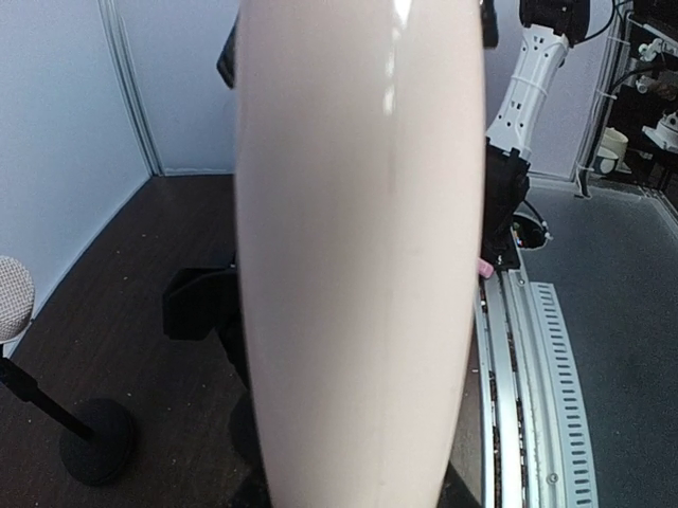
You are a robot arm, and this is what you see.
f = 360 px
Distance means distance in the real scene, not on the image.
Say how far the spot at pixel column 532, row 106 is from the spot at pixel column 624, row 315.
roughly 32.9 cm
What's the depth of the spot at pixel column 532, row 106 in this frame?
roughly 40.4 cm
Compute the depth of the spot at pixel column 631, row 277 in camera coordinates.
roughly 46.2 cm
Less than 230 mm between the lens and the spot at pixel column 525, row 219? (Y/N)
N
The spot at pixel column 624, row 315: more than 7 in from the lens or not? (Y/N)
Y
